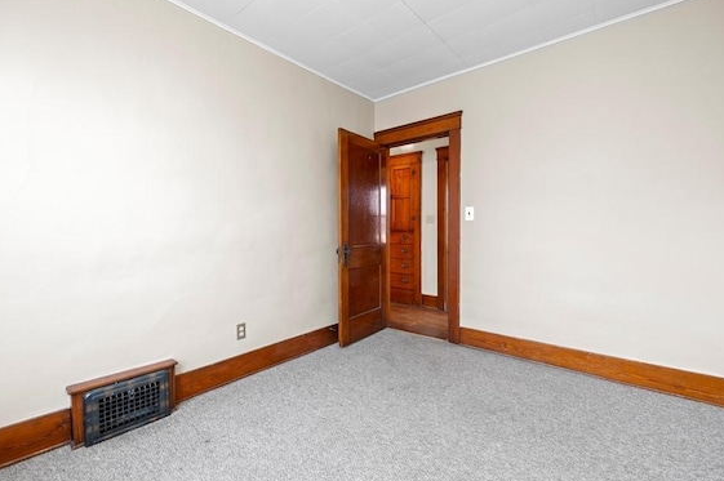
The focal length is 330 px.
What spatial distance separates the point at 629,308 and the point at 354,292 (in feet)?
7.37

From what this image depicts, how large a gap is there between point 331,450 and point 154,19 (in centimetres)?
278

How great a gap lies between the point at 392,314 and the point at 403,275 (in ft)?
2.62

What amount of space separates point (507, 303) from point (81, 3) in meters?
3.64

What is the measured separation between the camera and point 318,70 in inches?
125

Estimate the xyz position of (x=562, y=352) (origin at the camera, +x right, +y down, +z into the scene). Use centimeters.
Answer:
(163, 91, 274)

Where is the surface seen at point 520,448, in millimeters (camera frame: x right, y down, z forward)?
(825, 1079, 1754)

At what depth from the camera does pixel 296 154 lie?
3022mm

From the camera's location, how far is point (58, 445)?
5.79 ft

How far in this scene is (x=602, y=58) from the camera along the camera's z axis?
99.9 inches

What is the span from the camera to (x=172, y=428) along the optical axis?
1937 mm

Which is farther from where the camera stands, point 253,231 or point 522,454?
point 253,231

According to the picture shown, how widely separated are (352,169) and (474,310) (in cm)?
181

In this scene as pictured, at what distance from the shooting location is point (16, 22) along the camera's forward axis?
1.64m

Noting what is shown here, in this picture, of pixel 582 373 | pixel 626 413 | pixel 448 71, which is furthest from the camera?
pixel 448 71

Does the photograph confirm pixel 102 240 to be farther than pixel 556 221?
No

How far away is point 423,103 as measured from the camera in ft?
11.6

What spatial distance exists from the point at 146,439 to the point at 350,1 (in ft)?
9.64

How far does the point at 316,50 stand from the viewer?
284 centimetres

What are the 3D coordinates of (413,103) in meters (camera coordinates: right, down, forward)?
(0.56, -1.49, 3.62)

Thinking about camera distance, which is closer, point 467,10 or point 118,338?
point 118,338

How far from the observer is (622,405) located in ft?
7.10

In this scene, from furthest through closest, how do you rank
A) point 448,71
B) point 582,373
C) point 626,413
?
point 448,71, point 582,373, point 626,413
